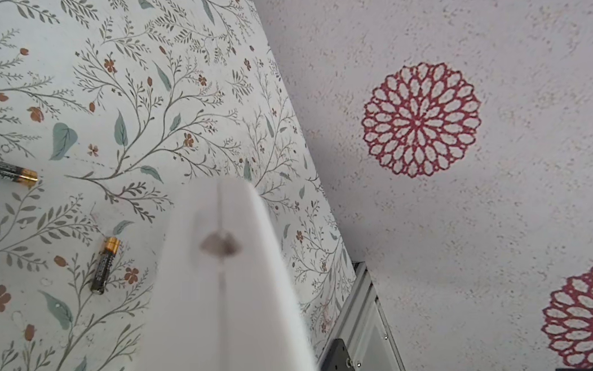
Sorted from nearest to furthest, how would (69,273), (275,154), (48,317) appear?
(48,317) < (69,273) < (275,154)

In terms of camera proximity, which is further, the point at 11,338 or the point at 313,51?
the point at 313,51

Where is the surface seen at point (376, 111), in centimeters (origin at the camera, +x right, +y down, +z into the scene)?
(12.6, -11.4, 69.2)

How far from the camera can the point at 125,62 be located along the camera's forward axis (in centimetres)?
35.2

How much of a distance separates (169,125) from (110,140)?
82 mm

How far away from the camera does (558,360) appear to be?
27.77 inches

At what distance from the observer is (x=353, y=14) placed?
66.5cm

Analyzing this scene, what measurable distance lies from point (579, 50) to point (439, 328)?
1.503 ft

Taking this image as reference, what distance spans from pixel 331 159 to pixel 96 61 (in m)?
0.48

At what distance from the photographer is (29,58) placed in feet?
0.87

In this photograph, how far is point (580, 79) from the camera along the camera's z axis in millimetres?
598

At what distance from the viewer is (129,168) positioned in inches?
12.59

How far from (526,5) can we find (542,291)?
1.317 ft

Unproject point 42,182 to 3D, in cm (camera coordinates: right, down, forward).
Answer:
(-18.4, -0.3, 24.6)

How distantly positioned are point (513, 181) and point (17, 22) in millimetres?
671

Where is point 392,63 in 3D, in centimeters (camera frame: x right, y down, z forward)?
(14.3, -17.9, 66.5)

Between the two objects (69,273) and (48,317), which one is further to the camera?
(69,273)

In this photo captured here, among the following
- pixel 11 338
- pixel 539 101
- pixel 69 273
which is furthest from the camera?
pixel 539 101

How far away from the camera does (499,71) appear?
62.3 cm

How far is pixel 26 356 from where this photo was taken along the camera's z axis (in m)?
0.20

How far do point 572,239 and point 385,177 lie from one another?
27.3 centimetres

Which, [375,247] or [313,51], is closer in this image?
[313,51]

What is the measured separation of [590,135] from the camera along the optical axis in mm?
610
